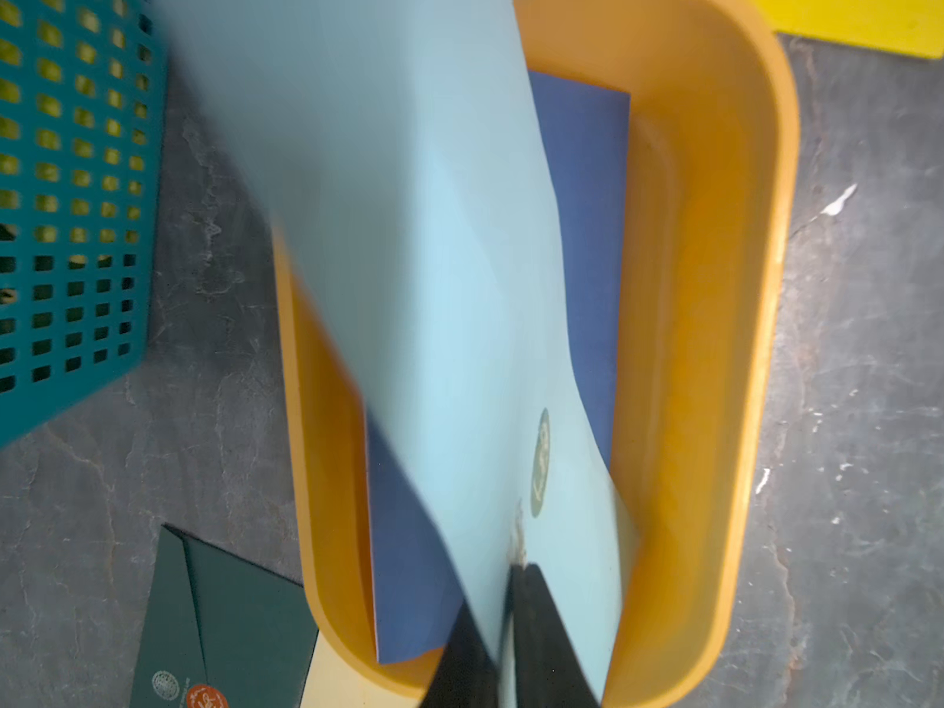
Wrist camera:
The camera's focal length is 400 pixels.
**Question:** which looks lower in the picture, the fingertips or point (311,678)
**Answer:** point (311,678)

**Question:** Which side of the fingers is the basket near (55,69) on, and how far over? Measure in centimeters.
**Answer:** 16.1 centimeters left

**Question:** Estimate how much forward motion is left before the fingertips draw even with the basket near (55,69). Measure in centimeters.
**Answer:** 10.7 centimeters

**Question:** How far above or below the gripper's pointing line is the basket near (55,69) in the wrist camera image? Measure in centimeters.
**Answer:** 11.0 centimeters up

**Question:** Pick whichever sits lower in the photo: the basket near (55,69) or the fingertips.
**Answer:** the fingertips

